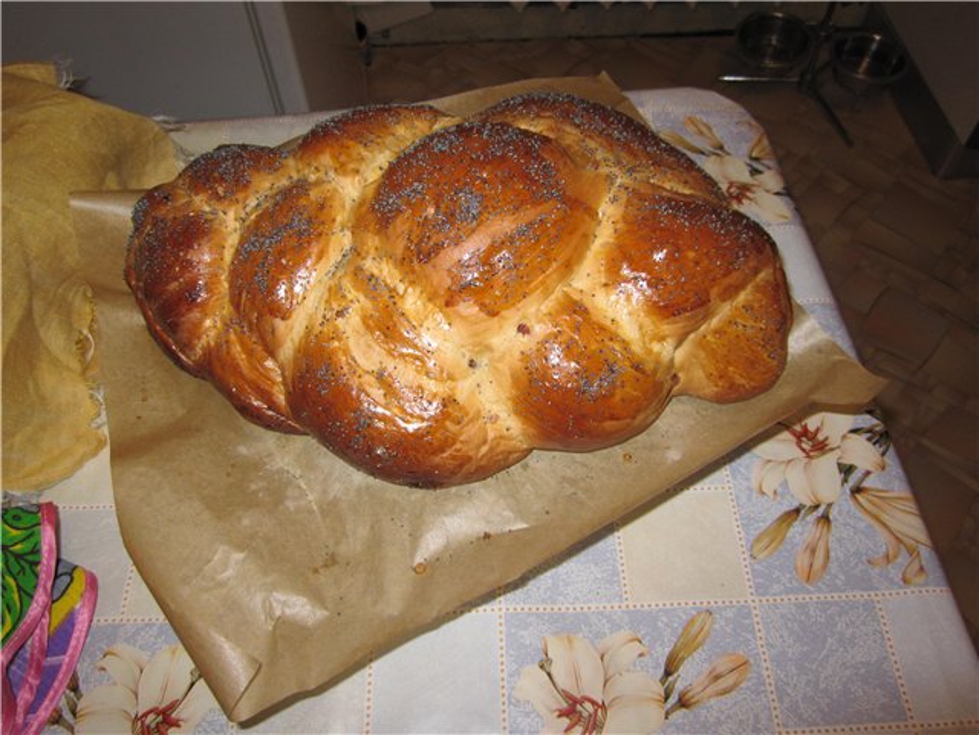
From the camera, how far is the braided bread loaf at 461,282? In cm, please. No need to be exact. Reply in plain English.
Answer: Around 46 cm.
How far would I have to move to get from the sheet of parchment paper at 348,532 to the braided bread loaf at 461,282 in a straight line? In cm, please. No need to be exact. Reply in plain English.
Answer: Close to 16 cm.
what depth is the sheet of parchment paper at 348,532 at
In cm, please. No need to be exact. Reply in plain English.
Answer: About 52 cm from the camera.
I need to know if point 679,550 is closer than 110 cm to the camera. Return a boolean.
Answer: True
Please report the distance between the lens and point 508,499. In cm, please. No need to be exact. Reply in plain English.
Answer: I'd estimate 52 cm.
